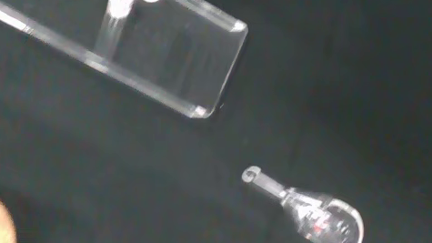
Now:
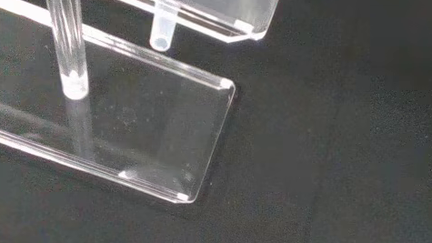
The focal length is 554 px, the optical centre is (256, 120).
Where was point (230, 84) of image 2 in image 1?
[243, 27]
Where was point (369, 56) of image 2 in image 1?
[353, 25]
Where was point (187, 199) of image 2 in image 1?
[203, 115]
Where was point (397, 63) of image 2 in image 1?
[374, 34]
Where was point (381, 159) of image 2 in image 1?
[356, 108]
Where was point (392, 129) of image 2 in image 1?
[366, 86]
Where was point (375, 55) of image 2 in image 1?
[357, 24]
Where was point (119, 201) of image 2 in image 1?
[148, 107]
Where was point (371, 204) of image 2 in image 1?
[345, 141]
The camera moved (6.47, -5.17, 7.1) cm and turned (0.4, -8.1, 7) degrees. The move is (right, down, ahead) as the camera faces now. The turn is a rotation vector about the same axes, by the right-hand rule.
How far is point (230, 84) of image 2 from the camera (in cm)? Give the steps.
Same point in image 1: (243, 27)
Lens distortion: small
With the camera's turn undone = (243, 27) rotated by (-0.4, 8.1, -7) degrees = (310, 28)
Shift in x = 310 - 230 = 80 px
Pixels from centre = 310 - 256 = 54 px
Depth = (focal length · move right - pixels from centre · move ahead) / shift = (554 · 6.47 - 54 · 7.1) / 80 = (3584.38 - 383.4) / 80 = 3200.98 / 80 = 40.0 cm
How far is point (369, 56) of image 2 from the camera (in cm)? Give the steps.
Same point in image 1: (353, 25)
Lens distortion: small
With the camera's turn undone = (353, 25) rotated by (-0.4, 8.1, -7) degrees = (423, 9)
Shift in x = 423 - 369 = 54 px
Pixels from centre = 423 - 256 = 167 px
Depth = (focal length · move right - pixels from centre · move ahead) / shift = (554 · 6.47 - 167 · 7.1) / 54 = (3584.38 - 1185.7) / 54 = 2398.68 / 54 = 44.4 cm
